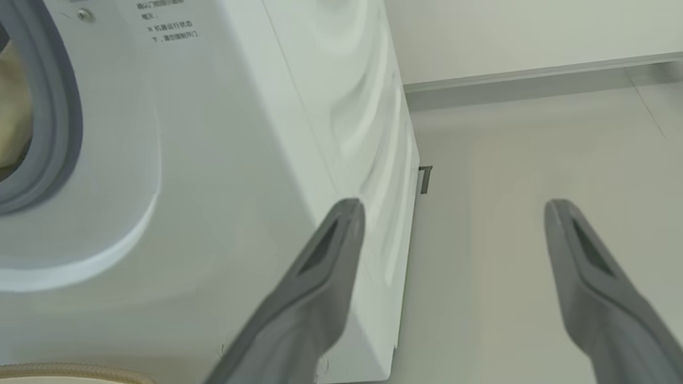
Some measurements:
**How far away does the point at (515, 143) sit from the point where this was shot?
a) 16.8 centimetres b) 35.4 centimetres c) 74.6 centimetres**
c) 74.6 centimetres

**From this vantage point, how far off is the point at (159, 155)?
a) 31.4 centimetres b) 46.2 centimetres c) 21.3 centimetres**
a) 31.4 centimetres

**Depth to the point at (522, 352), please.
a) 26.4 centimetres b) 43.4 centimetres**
b) 43.4 centimetres

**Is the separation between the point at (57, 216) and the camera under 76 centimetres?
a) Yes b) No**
a) Yes

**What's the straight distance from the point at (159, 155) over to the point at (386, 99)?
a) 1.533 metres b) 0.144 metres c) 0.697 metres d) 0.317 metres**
d) 0.317 metres

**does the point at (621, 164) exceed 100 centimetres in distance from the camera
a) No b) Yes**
a) No

